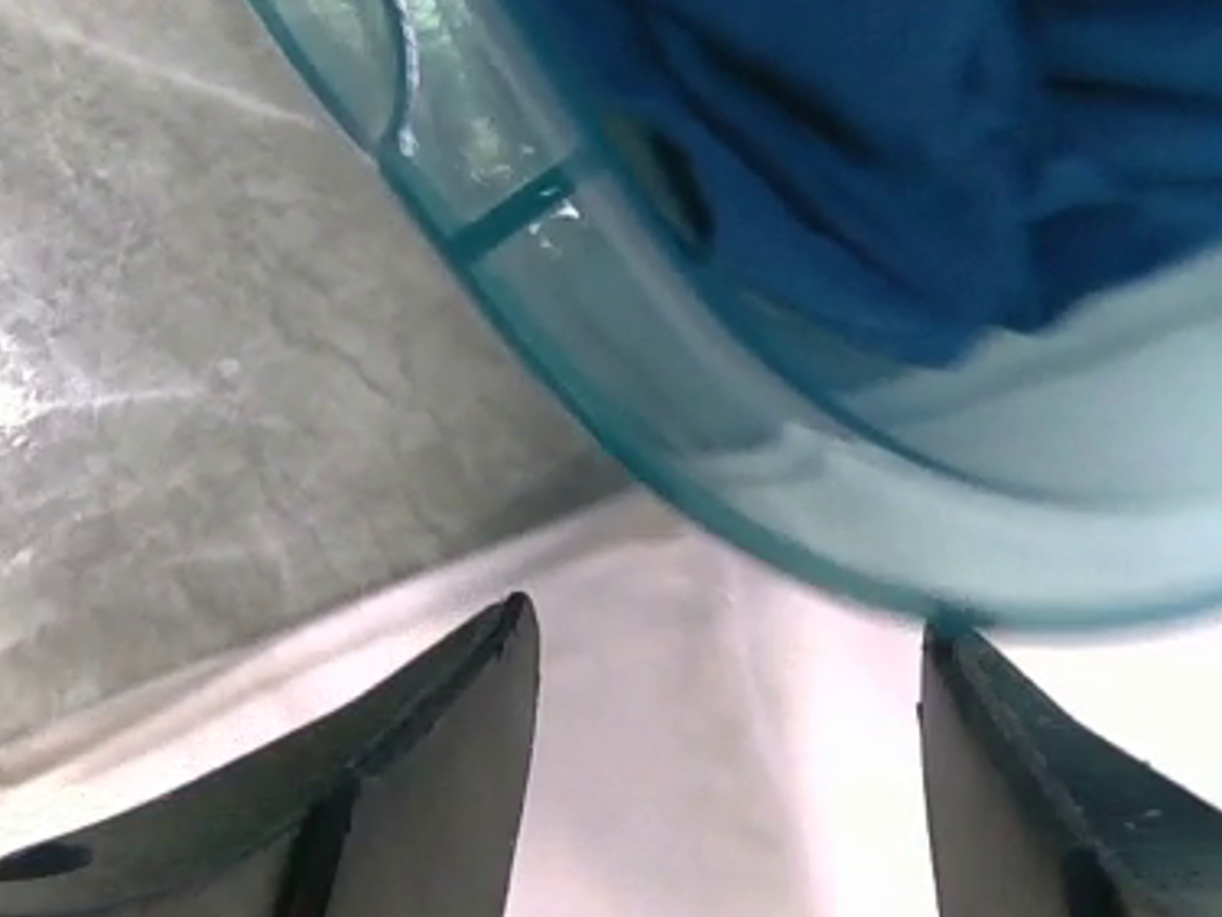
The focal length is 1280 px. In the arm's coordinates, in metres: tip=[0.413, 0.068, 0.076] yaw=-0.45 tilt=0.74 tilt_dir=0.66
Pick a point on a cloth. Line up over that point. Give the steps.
Cloth: pixel (989, 1)
Where the gripper would land: (608, 521)
Offset right in the image ≈ 0.035 m
Offset up in the image ≈ 0.073 m
Image right, in the arm's axes = (cos(yaw), sin(yaw)) = (cos(-0.45), sin(-0.45)) = (0.900, -0.435)
Image up, in the arm's axes = (-sin(yaw), cos(yaw)) = (0.435, 0.900)
Move = offset right * image right + offset up * image up = 0.035 * (0.900, -0.435) + 0.073 * (0.435, 0.900) = (0.063, 0.050) m
Target = tip + move = (0.413, 0.068) + (0.063, 0.050) = (0.476, 0.118) m
Distance to move = sqrt(0.063^2 + 0.050^2) = 0.080 m
Lined up before moving (within 0.02 m)? 0.080 >= 0.02, so no
